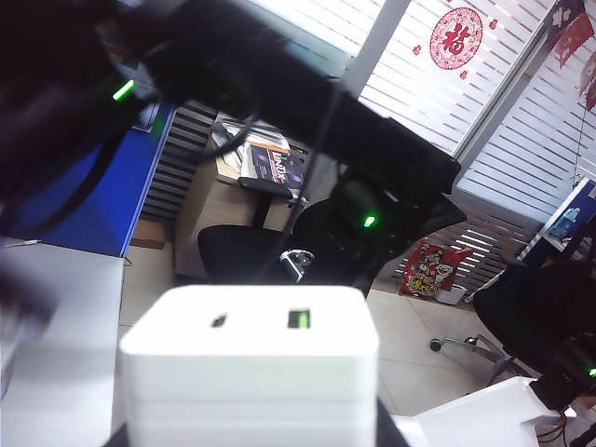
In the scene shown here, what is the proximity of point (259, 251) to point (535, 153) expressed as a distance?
1822 millimetres

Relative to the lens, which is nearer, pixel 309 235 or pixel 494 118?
pixel 309 235

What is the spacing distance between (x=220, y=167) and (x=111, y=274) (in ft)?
3.244

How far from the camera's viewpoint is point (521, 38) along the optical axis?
205.4 cm

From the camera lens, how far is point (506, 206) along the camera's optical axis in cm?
262.4

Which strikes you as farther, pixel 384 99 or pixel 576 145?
pixel 576 145

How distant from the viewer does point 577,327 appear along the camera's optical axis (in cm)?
204.0

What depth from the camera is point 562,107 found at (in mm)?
2321

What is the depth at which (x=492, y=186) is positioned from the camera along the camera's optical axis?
250.5cm

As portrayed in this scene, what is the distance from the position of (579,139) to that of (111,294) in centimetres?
269.3

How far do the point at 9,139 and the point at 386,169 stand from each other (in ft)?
0.809

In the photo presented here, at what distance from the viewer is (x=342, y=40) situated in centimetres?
183.4

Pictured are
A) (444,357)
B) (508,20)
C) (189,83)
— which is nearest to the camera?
(189,83)

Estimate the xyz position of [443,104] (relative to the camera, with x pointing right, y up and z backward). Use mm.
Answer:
(692, 603, -2130)

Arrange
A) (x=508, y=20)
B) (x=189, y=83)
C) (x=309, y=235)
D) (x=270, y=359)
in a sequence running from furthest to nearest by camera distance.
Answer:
(x=508, y=20)
(x=309, y=235)
(x=189, y=83)
(x=270, y=359)

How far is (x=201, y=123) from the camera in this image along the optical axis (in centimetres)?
180.2

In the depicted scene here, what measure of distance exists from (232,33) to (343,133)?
0.340 ft

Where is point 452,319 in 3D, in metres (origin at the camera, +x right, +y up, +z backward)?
(0.955, -0.622, -2.771)

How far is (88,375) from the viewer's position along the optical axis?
0.535 m

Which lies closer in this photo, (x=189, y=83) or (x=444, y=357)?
(x=189, y=83)

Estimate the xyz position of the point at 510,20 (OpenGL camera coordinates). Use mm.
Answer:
(962, 962, -1993)

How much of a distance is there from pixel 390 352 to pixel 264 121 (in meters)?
2.054

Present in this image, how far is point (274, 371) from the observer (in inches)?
2.90
